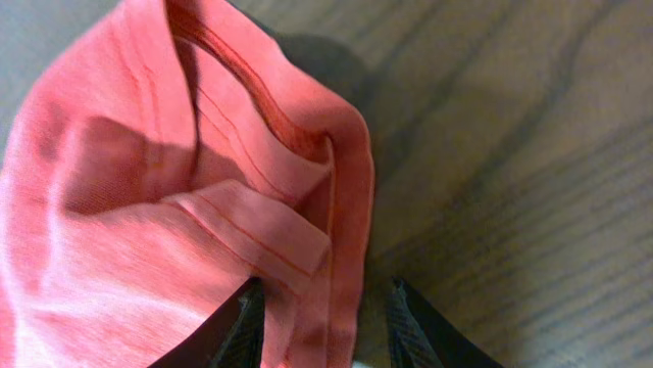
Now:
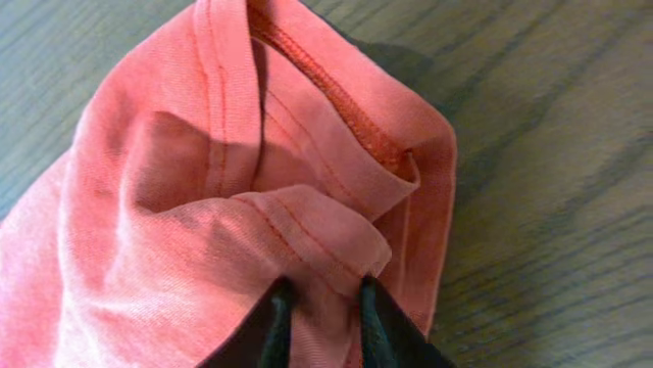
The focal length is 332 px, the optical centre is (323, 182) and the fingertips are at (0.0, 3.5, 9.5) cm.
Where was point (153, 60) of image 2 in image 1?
[80, 67]
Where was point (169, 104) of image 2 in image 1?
[102, 109]
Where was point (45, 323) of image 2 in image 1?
out of view
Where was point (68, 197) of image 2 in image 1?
[5, 208]
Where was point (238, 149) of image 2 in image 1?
[173, 148]
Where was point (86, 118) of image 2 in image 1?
[17, 128]
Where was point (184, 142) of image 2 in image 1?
[119, 145]
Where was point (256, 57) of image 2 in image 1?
[183, 57]
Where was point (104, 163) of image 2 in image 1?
[37, 171]
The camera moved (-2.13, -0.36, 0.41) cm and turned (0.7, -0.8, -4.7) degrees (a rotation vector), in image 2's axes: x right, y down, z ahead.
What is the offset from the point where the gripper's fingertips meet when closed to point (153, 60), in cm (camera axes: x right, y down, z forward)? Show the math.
Same point in image 1: (80, 67)
Lens distortion: small
Without the rotation = (80, 67) rotated by (-0.7, 0.8, 4.7) degrees = (98, 54)
Disparity in x = 98 - 153 = -55 px
Pixels from centre = 98 - 323 = -225 px
Depth = (focal length · move right - pixels from centre · move ahead) / disparity = (332 · (-2.13) - (-225) · 0.41) / (-55) = (-707.16 - (-92.25)) / (-55) = -614.91 / (-55) = 11.2 cm
Right of the camera = (x - centre x) · depth / focal length = (153 - 323) · 11.2 / 332 = -5.7 cm
Down from the camera = (y - centre y) · depth / focal length = (60 - 182) · 11.2 / 332 = -4.1 cm
From the fingertips = (right, down, depth) - fingertips = (-5.7, -4.1, 11.2) - (0.0, 3.5, 9.5) = (-5.7, -7.6, 1.7) cm
Between the fingers? no
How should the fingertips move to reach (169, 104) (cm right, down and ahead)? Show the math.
Same point in image 1: (102, 109)
Lens distortion: small
Without the rotation = (102, 109) rotated by (-0.7, 0.8, 4.7) degrees = (116, 96)
Disparity in x = 116 - 169 = -53 px
Pixels from centre = 116 - 323 = -207 px
Depth = (focal length · move right - pixels from centre · move ahead) / disparity = (332 · (-2.13) - (-207) · 0.41) / (-53) = (-707.16 - (-84.87)) / (-53) = -622.29 / (-53) = 11.7 cm
Right of the camera = (x - centre x) · depth / focal length = (169 - 323) · 11.7 / 332 = -5.4 cm
Down from the camera = (y - centre y) · depth / focal length = (104 - 182) · 11.7 / 332 = -2.7 cm
From the fingertips = (right, down, depth) - fingertips = (-5.4, -2.7, 11.7) - (0.0, 3.5, 9.5) = (-5.4, -6.2, 2.2) cm
Between the fingers? no
